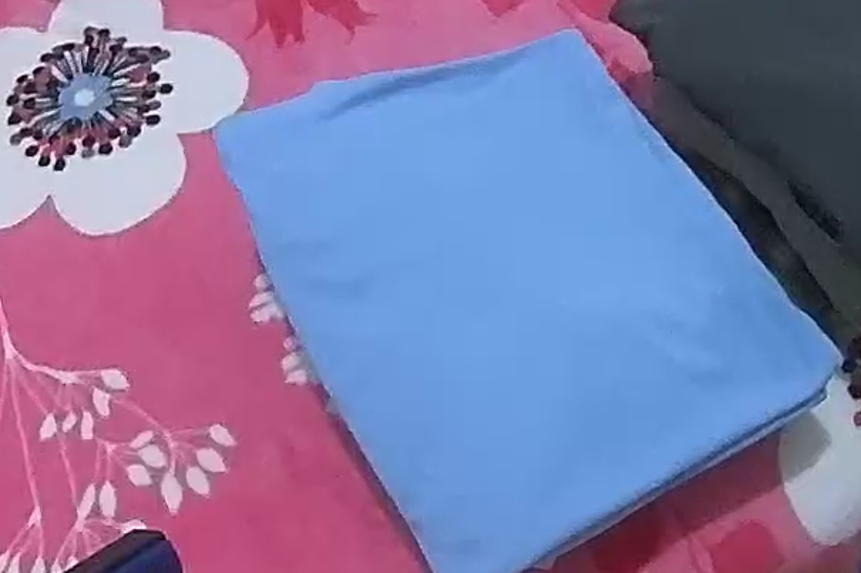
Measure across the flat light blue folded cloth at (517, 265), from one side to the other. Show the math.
Physical size: about 23.4 cm
Opposite edges: (318, 380), (688, 168)
Size in pixels = sqrt((688 - 318)^2 + (380 - 168)^2) = 426 px
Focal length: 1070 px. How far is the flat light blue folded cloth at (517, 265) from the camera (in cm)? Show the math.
Distance = focal length * physical size / size in pixels = 1070 * 23.4 / 426 = 58.8 cm
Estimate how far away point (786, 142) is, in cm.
56.4
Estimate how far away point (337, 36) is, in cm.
77.3
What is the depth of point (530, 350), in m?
0.53
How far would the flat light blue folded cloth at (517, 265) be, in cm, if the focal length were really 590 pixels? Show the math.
Distance = focal length * physical size / size in pixels = 590 * 23.4 / 426 = 32.4 cm
